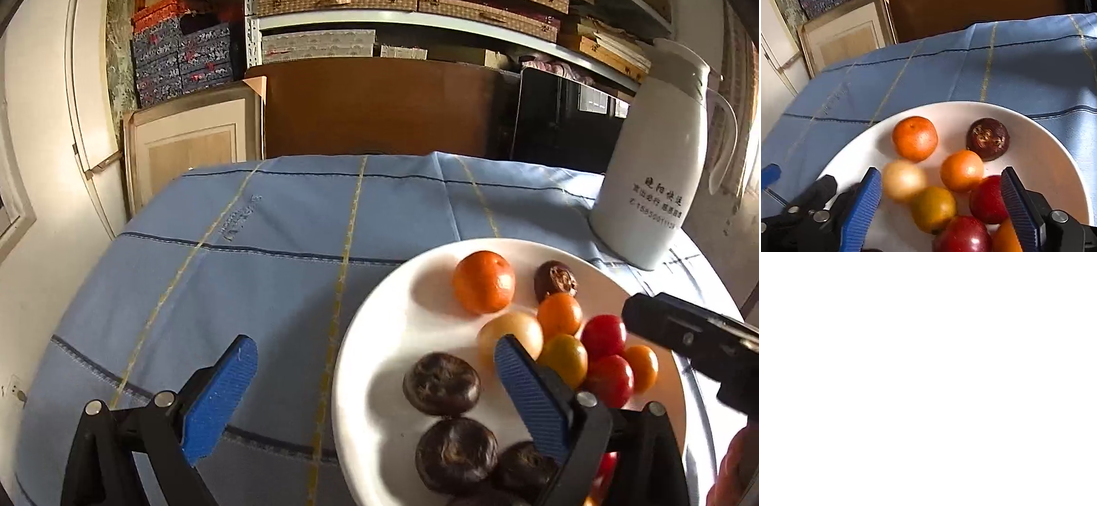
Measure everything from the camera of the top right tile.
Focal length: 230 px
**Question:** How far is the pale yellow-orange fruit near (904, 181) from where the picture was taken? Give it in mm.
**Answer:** 179mm.

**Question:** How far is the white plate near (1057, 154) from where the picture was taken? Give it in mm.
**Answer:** 165mm.

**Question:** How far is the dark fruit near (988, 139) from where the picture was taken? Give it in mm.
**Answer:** 201mm.

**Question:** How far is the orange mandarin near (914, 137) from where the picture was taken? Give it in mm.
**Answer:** 214mm.

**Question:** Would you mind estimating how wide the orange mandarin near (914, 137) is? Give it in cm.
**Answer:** 4.3cm.

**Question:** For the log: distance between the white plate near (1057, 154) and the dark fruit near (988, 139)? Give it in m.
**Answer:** 0.062m.

